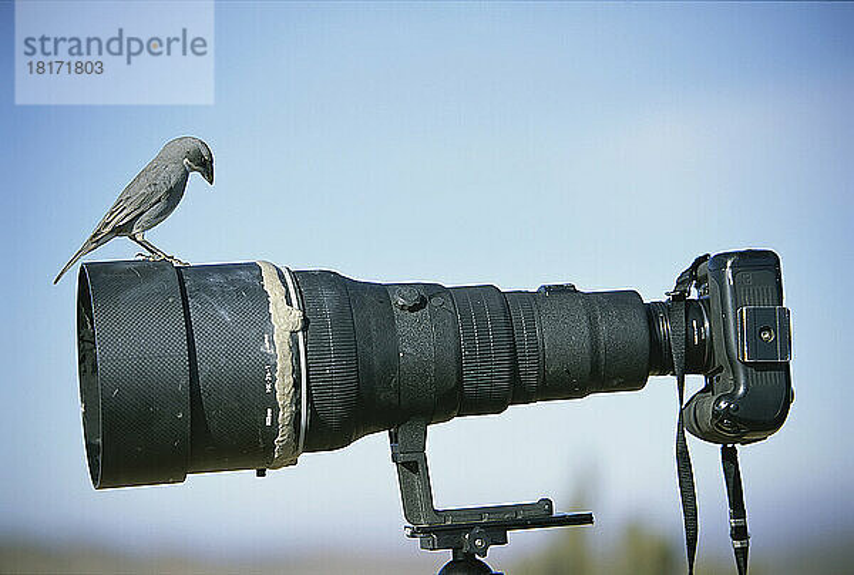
Input: Give the true size of the bird at <151, 198> along its longest axis. Use feet. Leave out the unit.
Output: 0.6
Input: How far is the bird at <151, 198> from where the picture was taken, in feet? Leave out the unit.
Output: 4.8
Input: In the real world, how long is the telephoto lens at <325, 359>, in feet? Leave out the unit.
Output: 1.5
